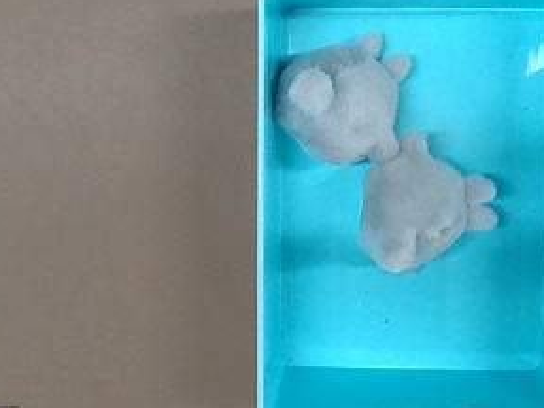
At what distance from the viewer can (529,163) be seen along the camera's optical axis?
596 millimetres

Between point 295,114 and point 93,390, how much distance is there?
30.8 centimetres

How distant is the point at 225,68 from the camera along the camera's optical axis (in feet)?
1.97

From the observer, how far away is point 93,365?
0.64 m

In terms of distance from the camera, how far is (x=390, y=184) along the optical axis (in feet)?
1.73

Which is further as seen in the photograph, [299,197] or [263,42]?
[299,197]

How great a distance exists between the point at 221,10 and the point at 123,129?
0.419 ft

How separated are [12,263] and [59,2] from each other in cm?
22.5

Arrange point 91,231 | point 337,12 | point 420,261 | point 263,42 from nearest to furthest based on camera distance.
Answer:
1. point 263,42
2. point 420,261
3. point 337,12
4. point 91,231

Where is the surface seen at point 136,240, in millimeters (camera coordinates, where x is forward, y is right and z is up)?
(625, -114, -31)

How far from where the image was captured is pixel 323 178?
23.94 inches

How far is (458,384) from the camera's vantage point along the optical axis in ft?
1.95

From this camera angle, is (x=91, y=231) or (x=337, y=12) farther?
(x=91, y=231)

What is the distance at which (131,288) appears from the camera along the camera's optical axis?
2.070 ft

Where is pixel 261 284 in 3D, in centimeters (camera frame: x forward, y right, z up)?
(52.2, -0.7, -5.6)

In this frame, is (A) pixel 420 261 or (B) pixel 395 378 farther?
(B) pixel 395 378

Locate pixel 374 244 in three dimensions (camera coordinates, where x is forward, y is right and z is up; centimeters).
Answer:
(53.4, 7.5, -2.9)

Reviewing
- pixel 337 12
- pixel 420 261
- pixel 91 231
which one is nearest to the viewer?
pixel 420 261

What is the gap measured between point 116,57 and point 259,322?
250mm

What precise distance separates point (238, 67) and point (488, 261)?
26.2 centimetres

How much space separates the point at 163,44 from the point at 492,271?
33.1 cm

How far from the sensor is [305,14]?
58.8 cm

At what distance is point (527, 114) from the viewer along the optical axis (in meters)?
0.59
